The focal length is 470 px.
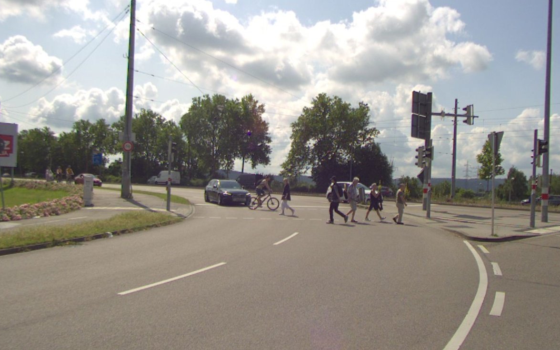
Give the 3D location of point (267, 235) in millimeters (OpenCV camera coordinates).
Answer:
(-350, 1655, 13253)

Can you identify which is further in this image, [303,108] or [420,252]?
[303,108]

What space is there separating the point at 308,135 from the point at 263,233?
54.5 m

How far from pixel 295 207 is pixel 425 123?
848 cm

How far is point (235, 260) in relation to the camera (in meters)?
9.06

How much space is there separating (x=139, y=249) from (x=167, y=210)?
10393mm

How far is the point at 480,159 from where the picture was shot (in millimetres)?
57930

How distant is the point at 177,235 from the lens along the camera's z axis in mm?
13145

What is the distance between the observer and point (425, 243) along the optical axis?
1223 centimetres

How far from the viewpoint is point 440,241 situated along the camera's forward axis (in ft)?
41.5

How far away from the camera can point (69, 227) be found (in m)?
12.3

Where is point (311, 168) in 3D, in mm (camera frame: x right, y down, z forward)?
(4692, -874, 72087)

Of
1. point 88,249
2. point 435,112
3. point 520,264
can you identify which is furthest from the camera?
point 435,112

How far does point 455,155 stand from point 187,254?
54786mm

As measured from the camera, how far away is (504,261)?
9.73m

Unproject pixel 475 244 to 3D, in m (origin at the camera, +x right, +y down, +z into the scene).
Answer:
(4.96, 1.71, 12.19)

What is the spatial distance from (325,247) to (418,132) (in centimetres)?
1649

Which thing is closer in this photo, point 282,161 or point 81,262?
point 81,262

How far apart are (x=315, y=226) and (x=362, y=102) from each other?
57928 millimetres

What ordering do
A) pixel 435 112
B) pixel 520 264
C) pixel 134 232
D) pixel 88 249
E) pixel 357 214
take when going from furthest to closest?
1. pixel 435 112
2. pixel 357 214
3. pixel 134 232
4. pixel 88 249
5. pixel 520 264

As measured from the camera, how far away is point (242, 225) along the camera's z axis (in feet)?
53.0

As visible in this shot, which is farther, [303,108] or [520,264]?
[303,108]

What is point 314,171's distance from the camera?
72.2 m
